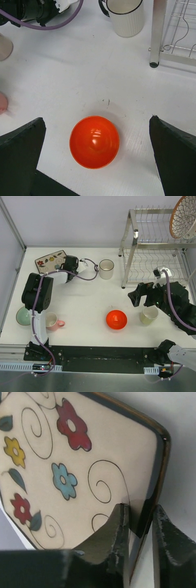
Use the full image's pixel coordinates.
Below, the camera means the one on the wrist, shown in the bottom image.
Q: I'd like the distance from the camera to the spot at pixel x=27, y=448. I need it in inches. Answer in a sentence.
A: Along the camera's viewing axis, the spot at pixel x=27, y=448 is 9.2 inches out.
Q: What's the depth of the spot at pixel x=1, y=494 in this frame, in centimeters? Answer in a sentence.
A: The z-distance from the camera to the spot at pixel x=1, y=494 is 33.1 centimeters.
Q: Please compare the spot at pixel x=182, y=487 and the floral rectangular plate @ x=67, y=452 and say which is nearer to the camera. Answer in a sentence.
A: From the camera's viewpoint, the closer of the spot at pixel x=182, y=487 and the floral rectangular plate @ x=67, y=452 is the spot at pixel x=182, y=487.
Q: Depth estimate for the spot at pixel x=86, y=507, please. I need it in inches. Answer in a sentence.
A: The camera is separated from the spot at pixel x=86, y=507 by 7.4 inches.
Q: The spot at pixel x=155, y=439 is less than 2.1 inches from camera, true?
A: No
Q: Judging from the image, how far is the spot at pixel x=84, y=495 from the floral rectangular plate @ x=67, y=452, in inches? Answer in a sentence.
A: Between the spot at pixel x=84, y=495 and the floral rectangular plate @ x=67, y=452, the distance is 1.4 inches.
